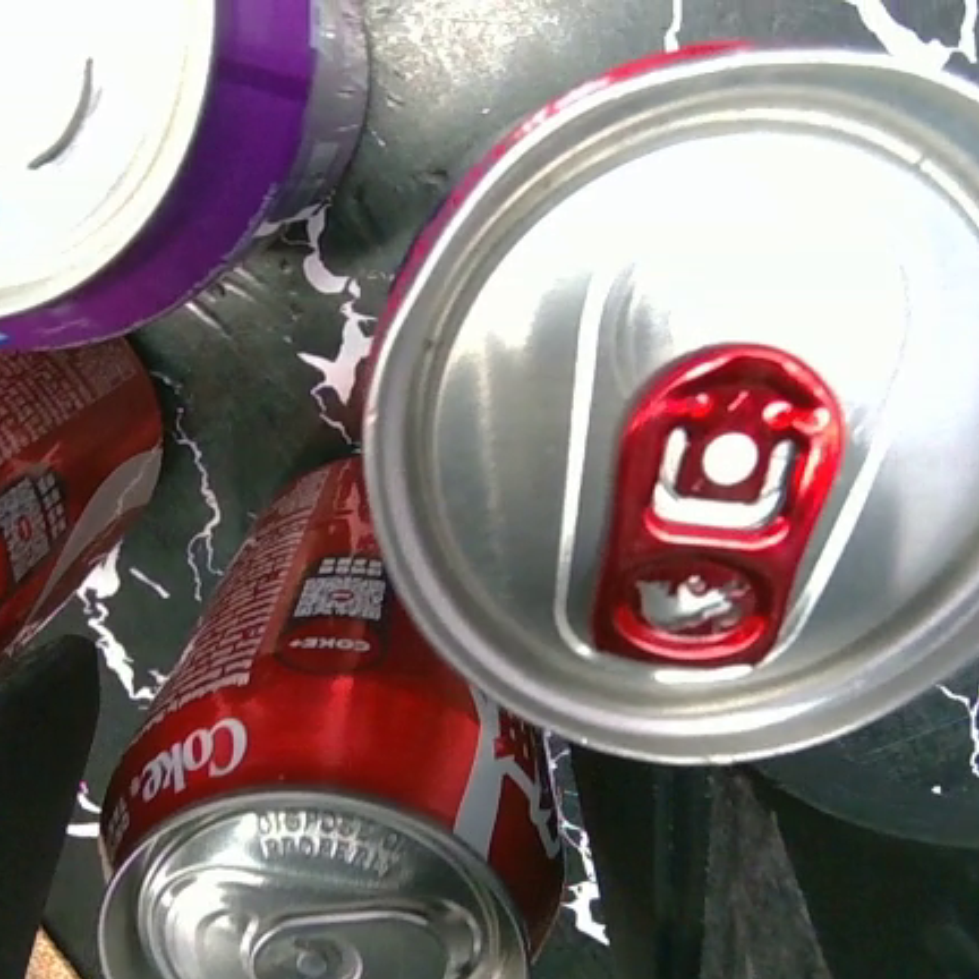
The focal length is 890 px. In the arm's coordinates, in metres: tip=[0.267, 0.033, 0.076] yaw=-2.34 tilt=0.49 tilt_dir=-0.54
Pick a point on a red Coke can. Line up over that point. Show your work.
Red Coke can: pixel (336, 887)
Where the gripper would land: (331, 652)
Offset right in the picture ≈ 0.009 m
Offset up in the picture ≈ 0.001 m
Picture right, in the arm's axes = (cos(yaw), sin(yaw)) = (cos(-2.34), sin(-2.34)) = (-0.696, -0.718)
Picture up, in the arm's axes = (-sin(yaw), cos(yaw)) = (0.718, -0.696)
Move = offset right × picture right + offset up × picture up = 0.009 × (-0.696, -0.718) + 0.001 × (0.718, -0.696) = (-0.006, -0.007) m
Goal = tip + move = (0.267, 0.033) + (-0.006, -0.007) = (0.261, 0.026) m
Length of the move = √((-0.006)² + (-0.007)²) = 0.009 m
Lined up before the move (within 0.02 m)? 0.009 < 0.02, so yes
